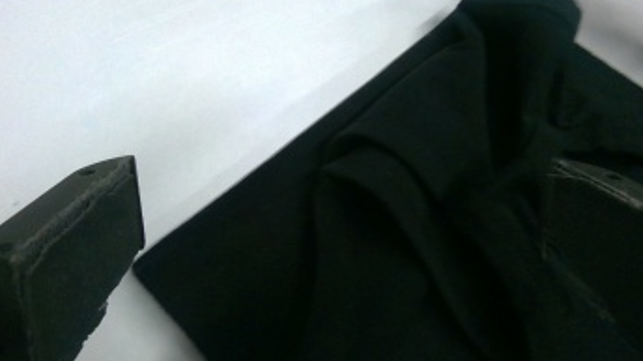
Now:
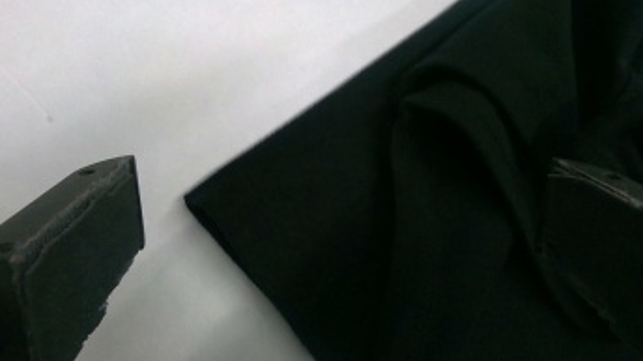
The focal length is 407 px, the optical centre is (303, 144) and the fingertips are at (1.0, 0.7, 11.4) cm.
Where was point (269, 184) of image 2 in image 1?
[204, 250]
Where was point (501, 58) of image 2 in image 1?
[415, 123]
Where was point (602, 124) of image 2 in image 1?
[512, 172]
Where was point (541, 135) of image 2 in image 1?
[452, 187]
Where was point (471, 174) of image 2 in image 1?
[387, 229]
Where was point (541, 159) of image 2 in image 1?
[452, 209]
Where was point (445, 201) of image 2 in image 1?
[364, 254]
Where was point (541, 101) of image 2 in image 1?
[452, 157]
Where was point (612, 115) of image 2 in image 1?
[521, 164]
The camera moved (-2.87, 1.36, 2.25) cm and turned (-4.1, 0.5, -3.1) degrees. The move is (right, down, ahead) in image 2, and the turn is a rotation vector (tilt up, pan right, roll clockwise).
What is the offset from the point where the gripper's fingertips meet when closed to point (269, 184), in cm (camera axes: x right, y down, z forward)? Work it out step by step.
In image 1: (204, 250)
Lens distortion: small
Corrected for the turn = (204, 250) rotated by (4.1, -0.5, 3.1) degrees = (197, 214)
Disparity in x = 197 - 269 = -72 px
Pixels from centre = 197 - 303 = -106 px
Depth = (focal length * move right - pixels from centre * move ahead) / disparity = (407 * (-2.87) - (-106) * 2.25) / (-72) = (-1168.09 - (-238.5)) / (-72) = -929.59 / (-72) = 12.9 cm
Right of the camera = (x - centre x) * depth / focal length = (269 - 303) * 12.9 / 407 = -1.1 cm
Down from the camera = (y - centre y) * depth / focal length = (184 - 144) * 12.9 / 407 = 1.3 cm
From the fingertips = (right, down, depth) - fingertips = (-1.1, 1.3, 12.9) - (1.0, 0.7, 11.4) = (-2.1, 0.6, 1.5) cm
Between the fingers? maybe
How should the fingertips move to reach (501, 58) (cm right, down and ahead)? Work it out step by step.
In image 1: (415, 123)
Lens distortion: small
Corrected for the turn = (415, 123) rotated by (4.1, -0.5, 3.1) degrees = (414, 100)
Disparity in x = 414 - 501 = -87 px
Pixels from centre = 414 - 303 = 111 px
Depth = (focal length * move right - pixels from centre * move ahead) / disparity = (407 * (-2.87) - 111 * 2.25) / (-87) = (-1168.09 - 249.75) / (-87) = -1417.84 / (-87) = 16.3 cm
Right of the camera = (x - centre x) * depth / focal length = (501 - 303) * 16.3 / 407 = 7.9 cm
Down from the camera = (y - centre y) * depth / focal length = (58 - 144) * 16.3 / 407 = -3.4 cm
From the fingertips = (right, down, depth) - fingertips = (7.9, -3.4, 16.3) - (1.0, 0.7, 11.4) = (6.9, -4.1, 4.9) cm
Between the fingers? no
